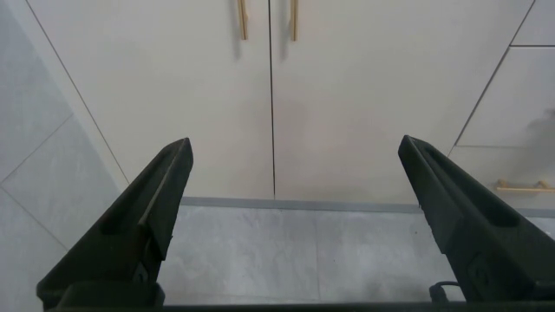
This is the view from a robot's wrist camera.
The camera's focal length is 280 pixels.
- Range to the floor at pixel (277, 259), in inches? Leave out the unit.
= 30.5
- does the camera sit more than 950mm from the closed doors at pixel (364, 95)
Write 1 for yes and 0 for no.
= 0
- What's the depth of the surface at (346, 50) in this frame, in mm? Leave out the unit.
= 486
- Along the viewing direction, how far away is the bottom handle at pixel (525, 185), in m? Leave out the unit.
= 0.704
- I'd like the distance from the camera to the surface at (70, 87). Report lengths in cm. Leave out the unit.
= 56.7
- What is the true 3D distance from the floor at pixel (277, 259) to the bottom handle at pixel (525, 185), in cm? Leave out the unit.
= 66.4
